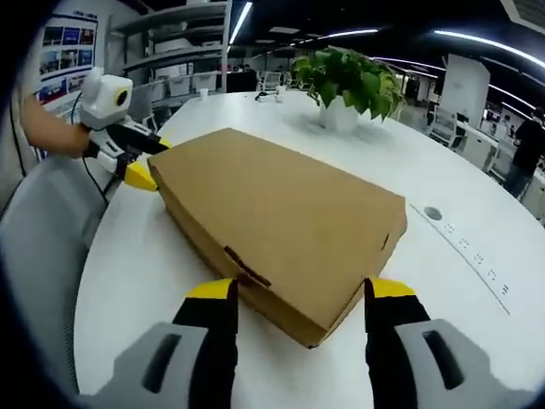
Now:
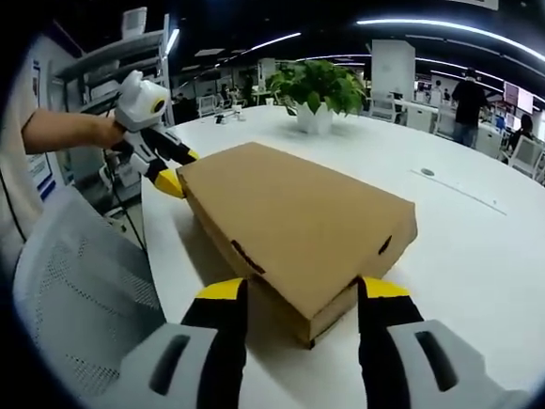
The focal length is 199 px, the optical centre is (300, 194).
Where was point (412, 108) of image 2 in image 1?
[472, 135]
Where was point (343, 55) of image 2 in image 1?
[419, 64]
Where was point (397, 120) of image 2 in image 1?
[454, 143]
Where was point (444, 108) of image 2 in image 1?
[505, 145]
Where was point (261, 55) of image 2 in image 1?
[336, 45]
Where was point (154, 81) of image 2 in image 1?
[214, 48]
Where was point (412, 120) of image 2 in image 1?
[470, 148]
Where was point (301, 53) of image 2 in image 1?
[377, 51]
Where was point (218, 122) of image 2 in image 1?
[256, 99]
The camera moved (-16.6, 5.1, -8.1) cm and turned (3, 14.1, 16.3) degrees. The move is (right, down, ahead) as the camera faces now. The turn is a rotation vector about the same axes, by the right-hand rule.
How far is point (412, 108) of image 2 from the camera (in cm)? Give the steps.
Match in image 1: (472, 135)
Lens distortion: too large to triangulate
Estimated depth: about 251.8 cm
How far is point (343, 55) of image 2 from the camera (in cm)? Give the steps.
Match in image 1: (419, 64)
Lens distortion: too large to triangulate
Estimated depth: about 504.9 cm
